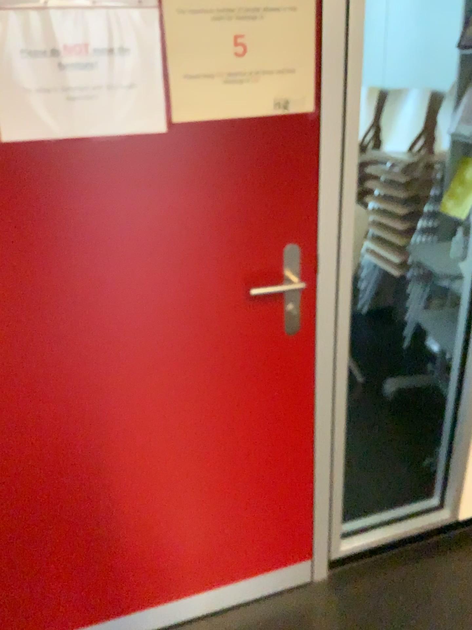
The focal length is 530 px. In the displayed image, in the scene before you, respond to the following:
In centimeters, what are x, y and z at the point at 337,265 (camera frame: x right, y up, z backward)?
(24, 10, -127)

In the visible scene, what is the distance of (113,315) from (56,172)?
317mm

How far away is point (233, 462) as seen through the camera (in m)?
1.42

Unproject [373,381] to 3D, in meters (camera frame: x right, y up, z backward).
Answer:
(0.72, -0.38, -2.75)

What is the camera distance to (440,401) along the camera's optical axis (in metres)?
2.50

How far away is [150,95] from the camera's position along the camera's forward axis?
1003 mm

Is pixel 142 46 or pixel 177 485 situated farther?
pixel 177 485

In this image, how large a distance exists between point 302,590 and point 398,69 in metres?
2.54

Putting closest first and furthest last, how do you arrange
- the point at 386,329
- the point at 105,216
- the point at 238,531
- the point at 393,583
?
the point at 105,216
the point at 238,531
the point at 393,583
the point at 386,329

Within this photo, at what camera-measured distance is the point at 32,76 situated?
36.9 inches

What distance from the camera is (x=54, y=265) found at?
108 centimetres

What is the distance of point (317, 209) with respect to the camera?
1205mm

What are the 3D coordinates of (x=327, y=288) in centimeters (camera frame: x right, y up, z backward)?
(22, 5, -129)

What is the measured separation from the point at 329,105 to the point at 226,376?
0.66 metres

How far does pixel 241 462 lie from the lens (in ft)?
4.68

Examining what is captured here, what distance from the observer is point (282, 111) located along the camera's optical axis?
1093 mm

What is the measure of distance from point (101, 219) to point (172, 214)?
0.14m

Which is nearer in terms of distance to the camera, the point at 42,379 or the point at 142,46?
the point at 142,46

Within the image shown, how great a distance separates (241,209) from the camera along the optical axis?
1151mm

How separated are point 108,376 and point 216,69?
0.69 m

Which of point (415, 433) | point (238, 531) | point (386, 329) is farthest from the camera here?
point (386, 329)

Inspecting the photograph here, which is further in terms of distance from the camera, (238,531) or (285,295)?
(238,531)

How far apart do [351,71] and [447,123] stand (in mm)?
1695
